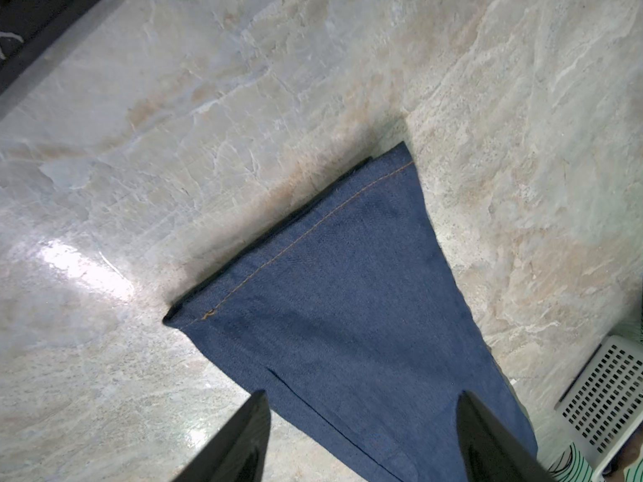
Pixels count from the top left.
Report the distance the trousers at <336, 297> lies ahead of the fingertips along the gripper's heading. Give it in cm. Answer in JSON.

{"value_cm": 11.4}

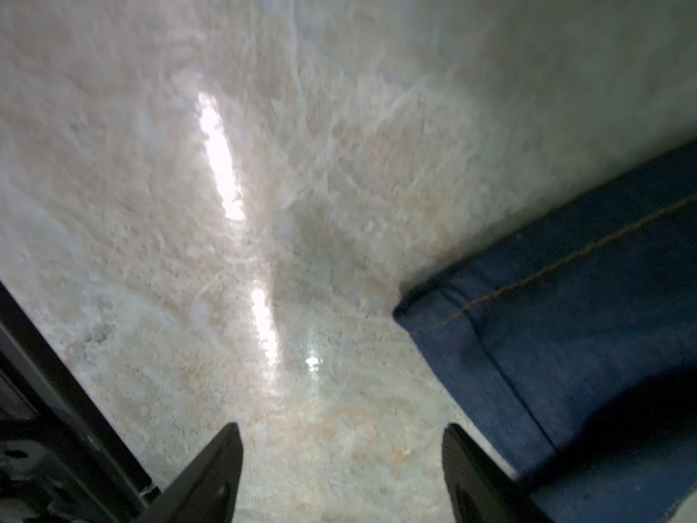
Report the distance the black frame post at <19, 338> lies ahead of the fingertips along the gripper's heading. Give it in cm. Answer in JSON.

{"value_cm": 2.9}

